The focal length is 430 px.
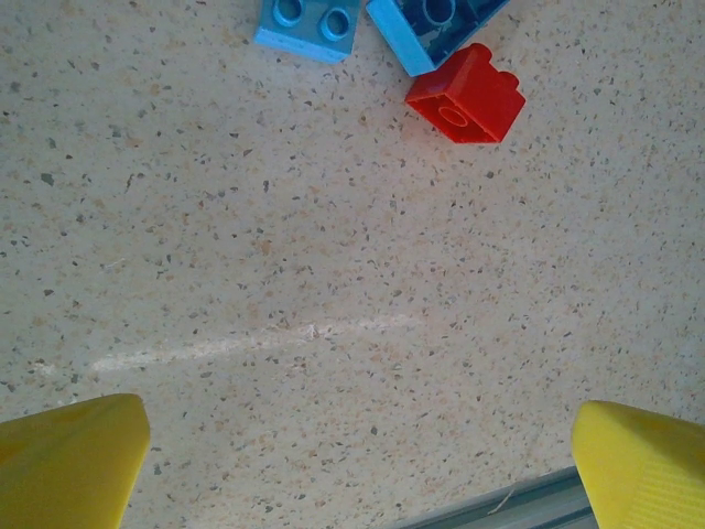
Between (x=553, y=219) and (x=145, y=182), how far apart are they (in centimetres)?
19.0

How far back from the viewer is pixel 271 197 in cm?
16.9

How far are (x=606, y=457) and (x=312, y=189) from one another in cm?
13.2

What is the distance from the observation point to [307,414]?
0.200 m

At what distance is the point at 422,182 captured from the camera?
19.0cm

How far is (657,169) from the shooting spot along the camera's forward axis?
23.6cm

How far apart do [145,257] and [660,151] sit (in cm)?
26.4

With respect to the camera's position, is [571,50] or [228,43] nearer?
[228,43]

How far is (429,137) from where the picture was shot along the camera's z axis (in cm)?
18.5

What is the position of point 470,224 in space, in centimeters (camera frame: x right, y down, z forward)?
(5.6, -1.9, 20.4)

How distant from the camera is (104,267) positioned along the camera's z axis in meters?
0.155

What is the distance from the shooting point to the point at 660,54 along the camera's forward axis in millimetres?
216

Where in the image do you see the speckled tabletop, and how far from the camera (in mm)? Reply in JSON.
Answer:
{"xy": [332, 277], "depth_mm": 187}

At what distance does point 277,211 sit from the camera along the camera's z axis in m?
0.171

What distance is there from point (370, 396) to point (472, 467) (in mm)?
89

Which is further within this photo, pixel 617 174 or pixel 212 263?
pixel 617 174

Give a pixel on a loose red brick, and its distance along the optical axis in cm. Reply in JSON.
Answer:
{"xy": [465, 93], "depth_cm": 15.2}

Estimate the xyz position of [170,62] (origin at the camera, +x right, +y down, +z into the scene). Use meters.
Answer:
(-0.063, -0.069, 0.146)

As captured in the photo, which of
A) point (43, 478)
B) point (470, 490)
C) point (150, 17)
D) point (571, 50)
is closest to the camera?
point (43, 478)
